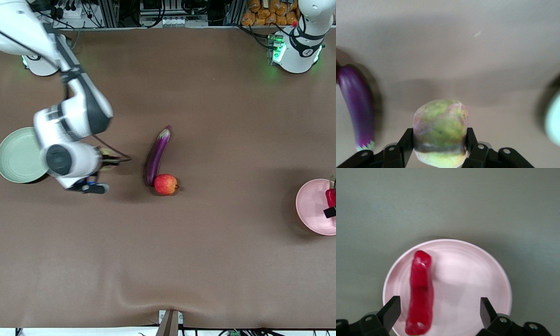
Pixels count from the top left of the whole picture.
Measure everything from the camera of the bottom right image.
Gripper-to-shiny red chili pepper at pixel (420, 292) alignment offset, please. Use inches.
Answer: left by 1.2 / up by 0.2
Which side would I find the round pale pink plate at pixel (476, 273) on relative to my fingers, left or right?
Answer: right
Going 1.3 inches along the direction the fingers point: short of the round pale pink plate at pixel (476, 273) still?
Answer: Yep.
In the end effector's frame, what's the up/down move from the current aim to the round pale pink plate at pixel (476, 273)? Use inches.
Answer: up by 1.0
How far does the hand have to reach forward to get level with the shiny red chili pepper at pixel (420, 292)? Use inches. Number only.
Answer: 1.0
